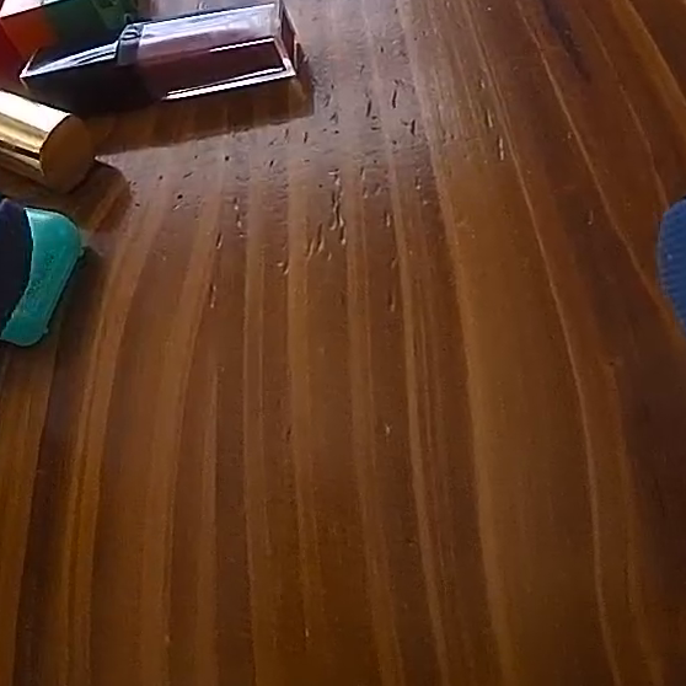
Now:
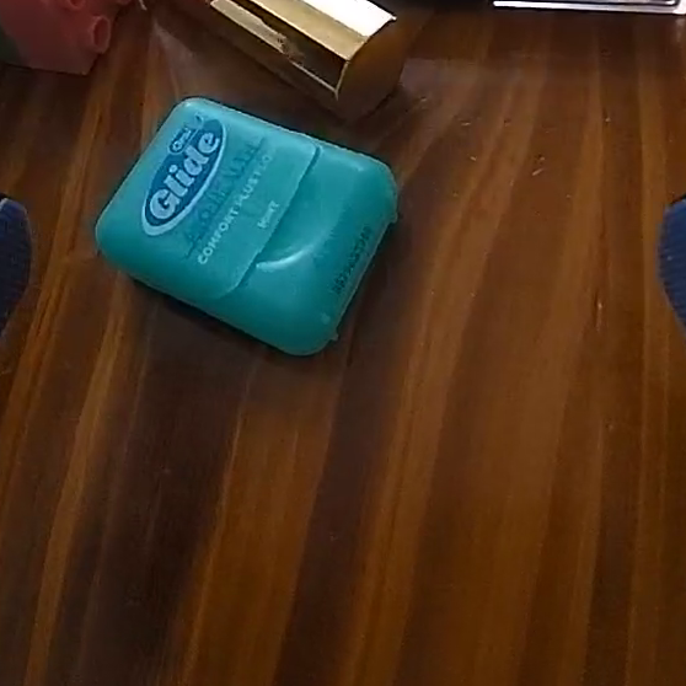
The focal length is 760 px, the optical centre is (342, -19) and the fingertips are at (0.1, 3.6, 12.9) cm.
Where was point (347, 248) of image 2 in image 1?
[48, 274]
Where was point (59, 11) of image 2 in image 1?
out of view
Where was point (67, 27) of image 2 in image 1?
out of view
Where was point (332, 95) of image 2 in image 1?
[48, 180]
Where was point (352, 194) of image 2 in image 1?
[41, 235]
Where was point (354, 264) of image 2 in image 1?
[54, 283]
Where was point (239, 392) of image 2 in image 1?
out of view
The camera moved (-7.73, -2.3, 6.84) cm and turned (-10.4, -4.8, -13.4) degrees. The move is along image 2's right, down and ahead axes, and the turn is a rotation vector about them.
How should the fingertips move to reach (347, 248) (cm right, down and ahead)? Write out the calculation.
In image 1: (48, 274)
Lens distortion: too large to triangulate
Depth by eye ≈ 12.6 cm
Right of the camera ≈ 0.1 cm
Down from the camera ≈ 4.6 cm
Offset = (right, down, depth) - fingertips = (0.1, 4.6, 12.6) - (0.1, 3.6, 12.9) = (0.0, 1.0, -0.3) cm
Between the fingers? yes
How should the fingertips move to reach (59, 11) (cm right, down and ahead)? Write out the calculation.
In image 1: out of view, so can't triangulate
Depth by eye ≈ 16.7 cm
Right of the camera ≈ -6.5 cm
Down from the camera ≈ 0.7 cm
Offset = (right, down, depth) - fingertips = (-6.5, 0.7, 16.7) - (0.1, 3.6, 12.9) = (-6.6, -2.9, 3.8) cm
Between the fingers? no
